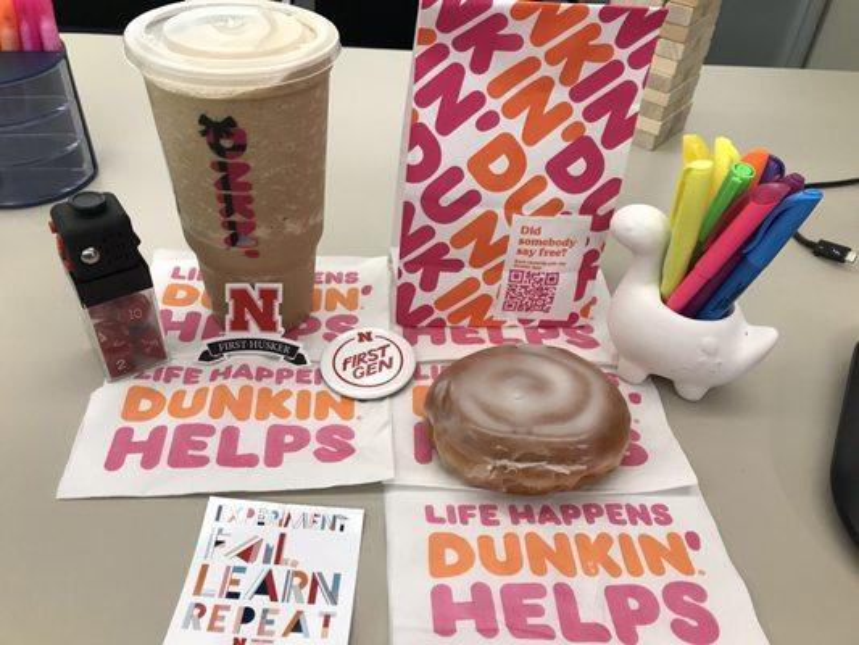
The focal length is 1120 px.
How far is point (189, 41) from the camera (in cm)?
56.0
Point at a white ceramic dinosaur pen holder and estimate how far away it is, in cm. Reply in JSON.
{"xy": [671, 329], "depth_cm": 59.8}
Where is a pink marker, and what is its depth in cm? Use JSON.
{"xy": [729, 242], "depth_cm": 57.2}
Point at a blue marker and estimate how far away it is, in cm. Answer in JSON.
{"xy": [761, 250], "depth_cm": 56.8}
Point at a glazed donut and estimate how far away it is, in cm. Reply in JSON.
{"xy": [527, 420], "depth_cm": 55.7}
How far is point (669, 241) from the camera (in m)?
0.601
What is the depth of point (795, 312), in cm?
69.6
